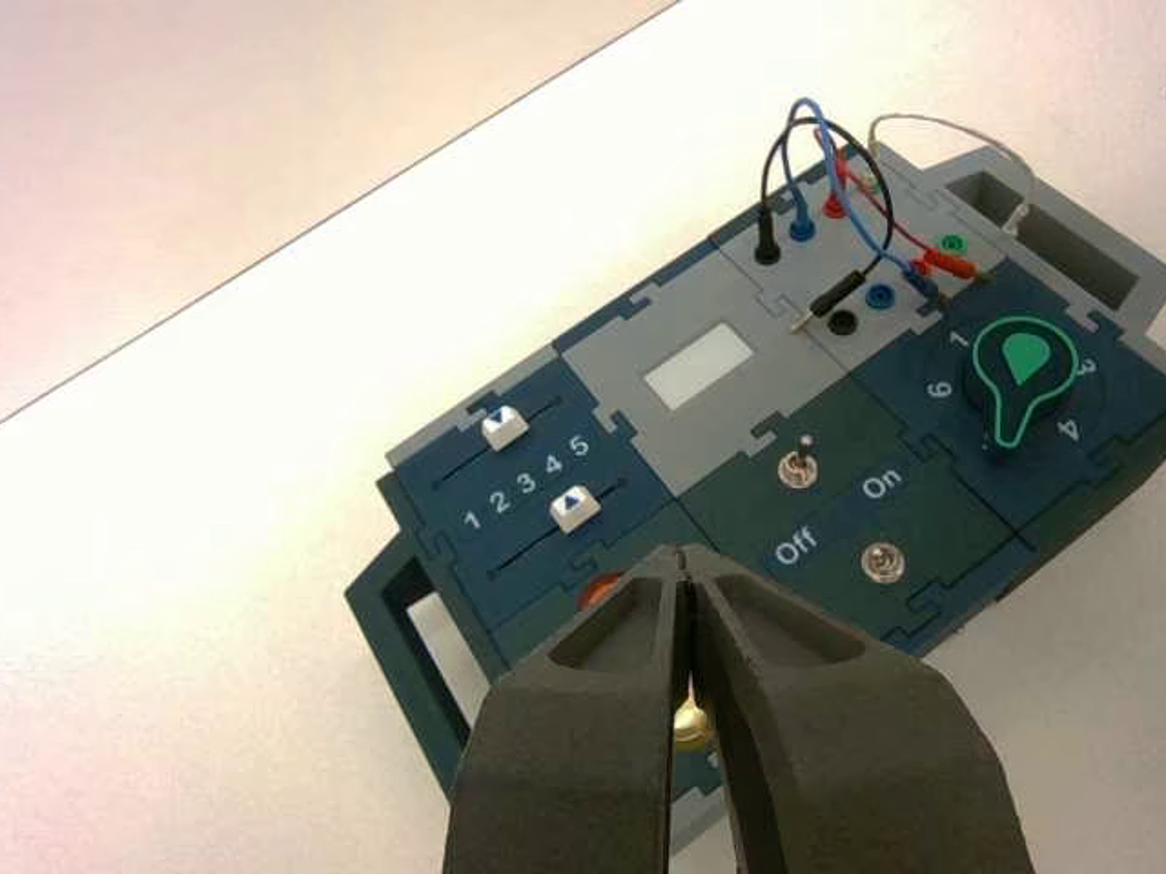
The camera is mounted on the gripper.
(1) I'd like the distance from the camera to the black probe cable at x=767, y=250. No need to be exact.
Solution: 40 cm
